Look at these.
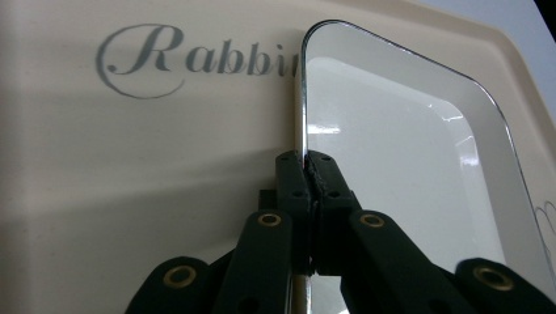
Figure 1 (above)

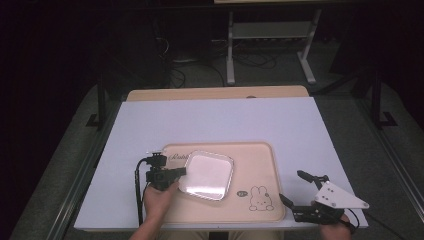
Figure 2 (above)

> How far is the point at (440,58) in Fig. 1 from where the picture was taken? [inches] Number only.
8.7
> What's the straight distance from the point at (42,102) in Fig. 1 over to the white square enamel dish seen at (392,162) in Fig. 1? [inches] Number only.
6.3
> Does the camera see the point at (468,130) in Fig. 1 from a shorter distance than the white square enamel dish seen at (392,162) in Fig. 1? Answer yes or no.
No.
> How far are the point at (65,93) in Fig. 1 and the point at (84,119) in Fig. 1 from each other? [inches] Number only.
0.4
